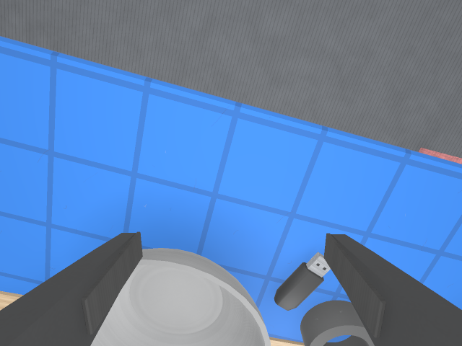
How far do I shift left or right to line up with the roll of tape at (333,325)? Answer in cm. Round it. Use a full sentence.
The lateral shift required before the jaws line up with the roll of tape at (333,325) is 6cm to the right.

How far from the tips of my gripper is the plug at (302,282)? Answer in cm. Round it. Tell me briefly.
The plug at (302,282) sits 7cm from the gripper's fingertips.

distance left right from fingers to the bowl at (182,305)? Answer in cm. Round it. Use a full sentence.
The lateral offset of the bowl at (182,305) from the gripper fingertips is 4cm to the left.

